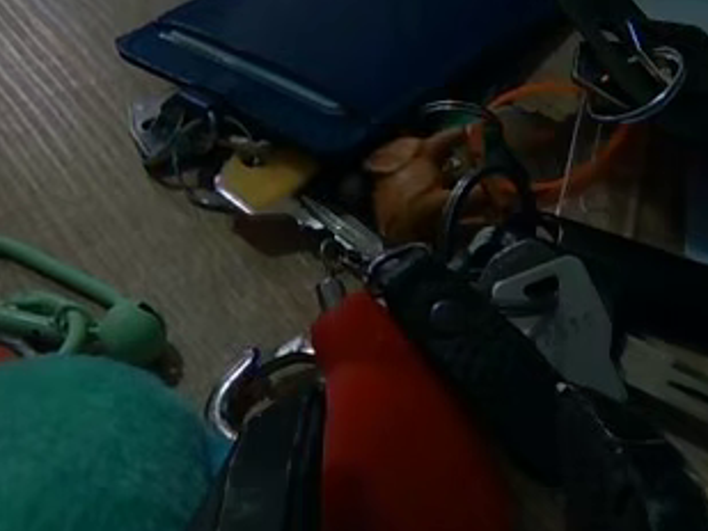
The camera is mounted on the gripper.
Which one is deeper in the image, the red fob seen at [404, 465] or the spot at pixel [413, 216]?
spot at pixel [413, 216]
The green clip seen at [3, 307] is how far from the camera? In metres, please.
0.188
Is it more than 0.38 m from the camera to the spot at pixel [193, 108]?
nope
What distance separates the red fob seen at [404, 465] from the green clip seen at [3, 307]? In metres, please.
0.096
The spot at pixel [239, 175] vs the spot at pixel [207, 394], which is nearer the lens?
spot at pixel [207, 394]
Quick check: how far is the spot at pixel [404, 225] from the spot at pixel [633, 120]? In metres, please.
0.050
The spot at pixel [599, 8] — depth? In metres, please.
0.200
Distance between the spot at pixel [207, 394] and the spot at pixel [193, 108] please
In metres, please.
0.080
